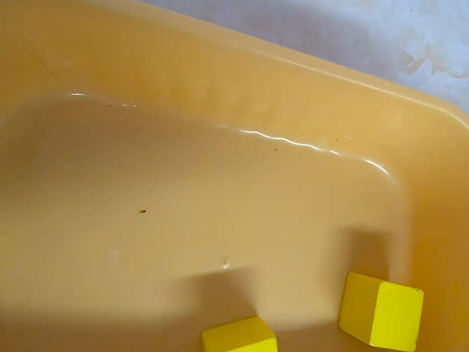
- Is the yellow cube at (382, 306) narrow enough to fit in a gripper that opens to 1.9 centimetres?
= no
- is the orange tub at (76, 176) left or right of the yellow cube at (382, 306) in this picture?
= left
- Hey, in this wrist-cam shot, is the yellow cube at (382, 306) down or up from the orange tub at (76, 176)?
= down
